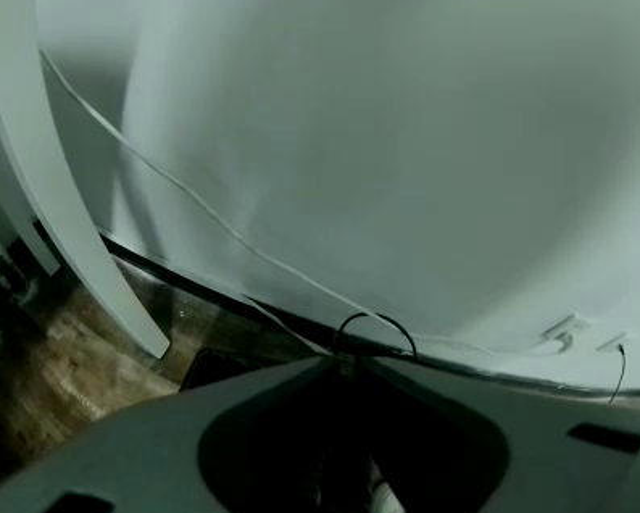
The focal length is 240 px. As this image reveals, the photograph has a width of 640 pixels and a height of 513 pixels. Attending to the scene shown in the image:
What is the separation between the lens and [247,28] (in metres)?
0.195

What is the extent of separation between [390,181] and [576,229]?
0.285 meters

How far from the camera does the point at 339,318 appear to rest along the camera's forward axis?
54.8cm

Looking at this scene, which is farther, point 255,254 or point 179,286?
point 179,286

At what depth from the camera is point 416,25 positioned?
0.513ft

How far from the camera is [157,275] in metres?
0.660

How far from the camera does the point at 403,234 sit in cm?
33.7

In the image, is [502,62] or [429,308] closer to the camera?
[502,62]

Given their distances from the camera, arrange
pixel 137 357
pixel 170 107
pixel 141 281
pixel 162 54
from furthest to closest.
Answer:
pixel 141 281 > pixel 137 357 > pixel 170 107 > pixel 162 54

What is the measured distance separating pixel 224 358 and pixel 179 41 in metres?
0.415

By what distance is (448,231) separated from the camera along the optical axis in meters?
0.309

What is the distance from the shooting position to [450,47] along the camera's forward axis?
0.161 m

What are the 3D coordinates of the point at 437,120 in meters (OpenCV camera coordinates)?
(0.122, -0.144, 0.216)

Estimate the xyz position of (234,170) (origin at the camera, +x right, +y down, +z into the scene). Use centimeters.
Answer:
(-12.6, -12.4, 33.6)

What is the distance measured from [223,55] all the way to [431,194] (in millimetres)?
302

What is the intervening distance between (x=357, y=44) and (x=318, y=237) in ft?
0.885

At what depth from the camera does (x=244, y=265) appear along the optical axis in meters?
0.503

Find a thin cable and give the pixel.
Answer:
[215, 213]
